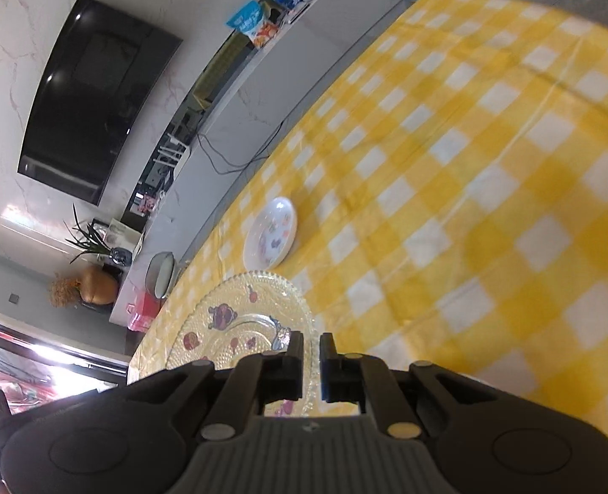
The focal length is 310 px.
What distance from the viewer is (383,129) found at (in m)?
0.302

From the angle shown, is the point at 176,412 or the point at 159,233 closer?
the point at 176,412

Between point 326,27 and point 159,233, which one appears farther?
point 159,233

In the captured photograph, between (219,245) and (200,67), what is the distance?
1.472 meters

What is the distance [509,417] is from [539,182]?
0.174 m

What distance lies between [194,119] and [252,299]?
180.9 centimetres

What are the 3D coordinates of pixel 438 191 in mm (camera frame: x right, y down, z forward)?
(102, -44, 227)

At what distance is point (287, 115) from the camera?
1.566 m

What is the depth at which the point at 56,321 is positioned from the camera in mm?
2118

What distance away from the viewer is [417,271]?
21.7 centimetres

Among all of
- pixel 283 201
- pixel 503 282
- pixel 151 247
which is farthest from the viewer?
pixel 151 247

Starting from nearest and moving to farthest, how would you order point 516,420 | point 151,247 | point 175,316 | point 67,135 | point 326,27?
point 516,420 → point 175,316 → point 326,27 → point 67,135 → point 151,247

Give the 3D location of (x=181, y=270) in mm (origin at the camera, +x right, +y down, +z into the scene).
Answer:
(-689, 127, 1694)

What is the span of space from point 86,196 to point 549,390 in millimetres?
2303

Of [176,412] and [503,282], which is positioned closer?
[176,412]

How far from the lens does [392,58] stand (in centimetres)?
33.8

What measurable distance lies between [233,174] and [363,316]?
5.349ft

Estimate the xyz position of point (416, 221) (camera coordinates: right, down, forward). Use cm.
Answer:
(8.6, -2.0, 23.3)

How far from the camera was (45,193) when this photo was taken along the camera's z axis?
65.46 inches

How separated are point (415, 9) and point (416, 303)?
1.356 ft

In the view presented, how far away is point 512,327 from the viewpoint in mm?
150

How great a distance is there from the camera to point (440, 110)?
25.0 cm

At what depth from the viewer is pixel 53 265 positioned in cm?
212.6
